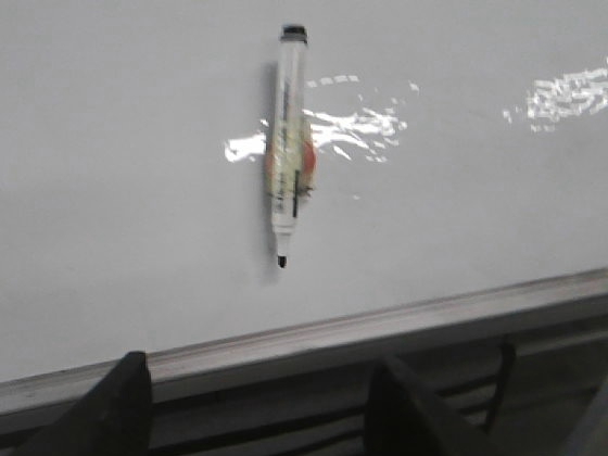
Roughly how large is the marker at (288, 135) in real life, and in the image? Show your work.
Physical size ~ 13.4 cm
Opposite edges: (281, 266), (294, 25)
Apparent size = sqrt((294 - 281)**2 + (266 - 25)**2) = 241 px
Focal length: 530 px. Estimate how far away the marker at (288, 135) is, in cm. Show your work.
Distance = focal length * physical size / apparent size = 530 * 13.4 / 241 = 29.5 cm
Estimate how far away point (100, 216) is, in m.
0.314
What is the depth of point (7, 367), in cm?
31.8
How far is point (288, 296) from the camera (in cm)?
33.5
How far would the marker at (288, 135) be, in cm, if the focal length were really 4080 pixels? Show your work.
Distance = focal length * physical size / apparent size = 4080 * 13.4 / 241 = 226.9 cm
